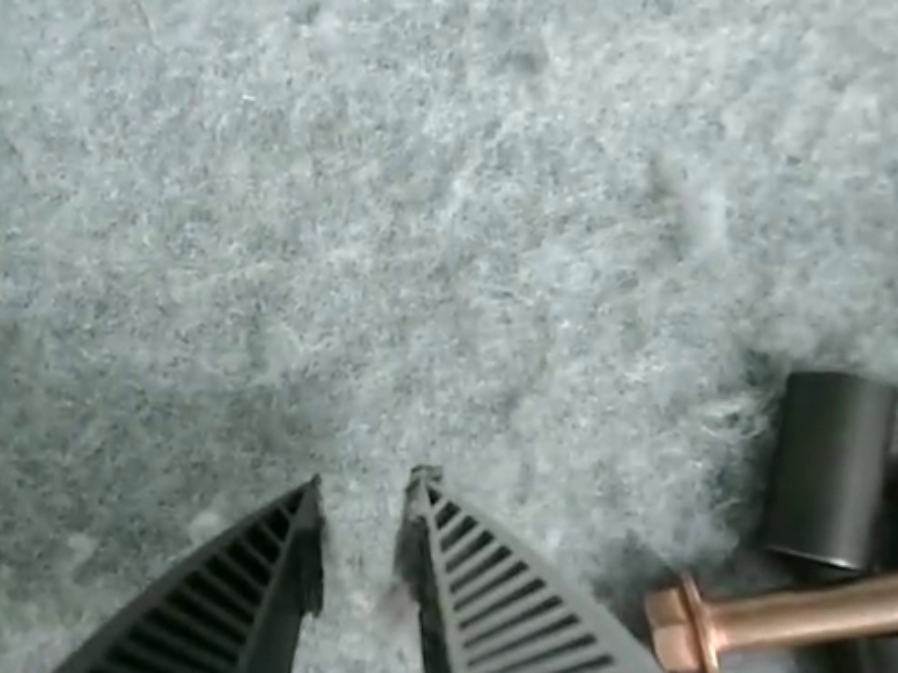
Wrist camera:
- How long is the sleeve near <831, 471> in actual size?
- 33 mm
